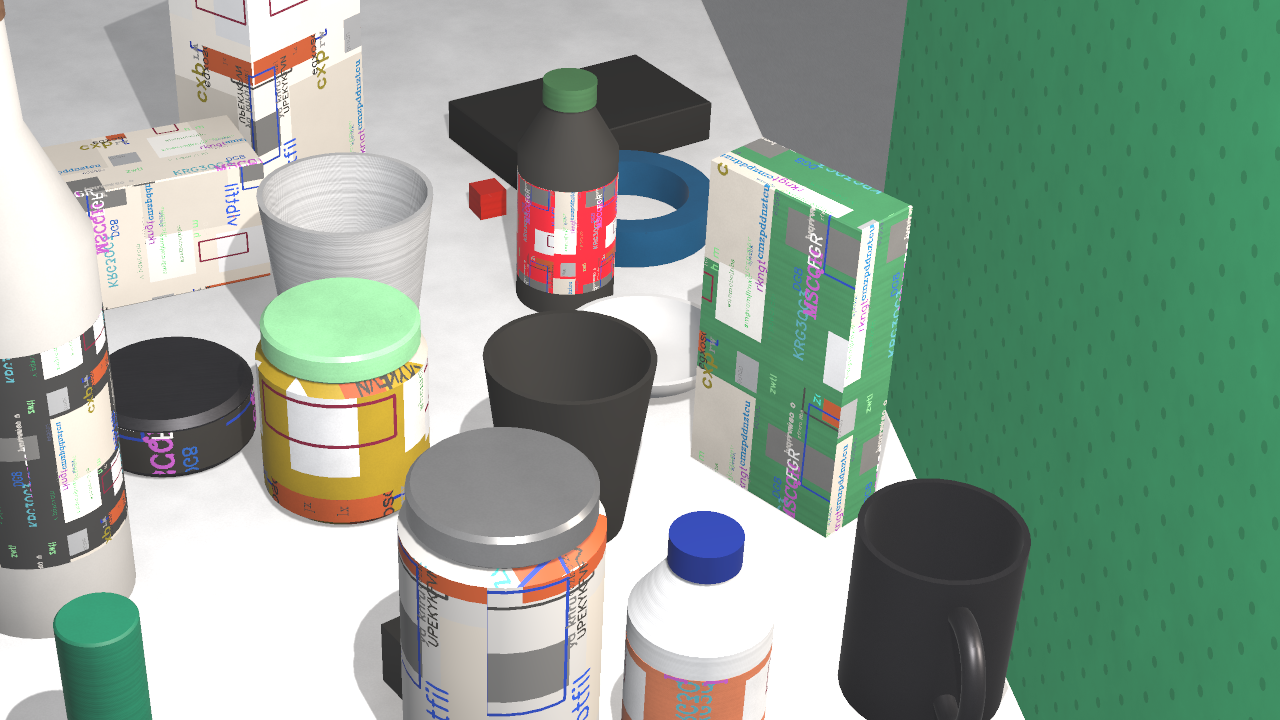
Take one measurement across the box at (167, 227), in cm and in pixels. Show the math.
True span ≈ 9.7 cm
Opposite edges: (147, 129), (181, 293)
Apparent span = √((181 - 147)² + (293 - 129)²) = 167 px
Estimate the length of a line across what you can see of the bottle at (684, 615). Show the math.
True span ≈ 5.8 cm
Opposite edges: (627, 613), (774, 620)
Apparent span = √((774 - 627)² + (620 - 613)²) = 147 px
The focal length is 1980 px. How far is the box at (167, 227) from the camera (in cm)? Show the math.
Depth = focal length · true span / apparent span = 1980 · 9.7 / 167 = 115.0 cm
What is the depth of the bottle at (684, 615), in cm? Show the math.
Depth = focal length · true span / apparent span = 1980 · 5.8 / 147 = 78.1 cm
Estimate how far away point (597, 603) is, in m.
0.782
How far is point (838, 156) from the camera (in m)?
3.298
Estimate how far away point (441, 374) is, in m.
1.085
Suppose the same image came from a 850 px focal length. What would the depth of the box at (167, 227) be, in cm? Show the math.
Depth = focal length · true span / apparent span = 850 · 9.7 / 167 = 49.4 cm
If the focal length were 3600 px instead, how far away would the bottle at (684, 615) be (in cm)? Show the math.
Depth = focal length · true span / apparent span = 3600 · 5.8 / 147 = 142.0 cm
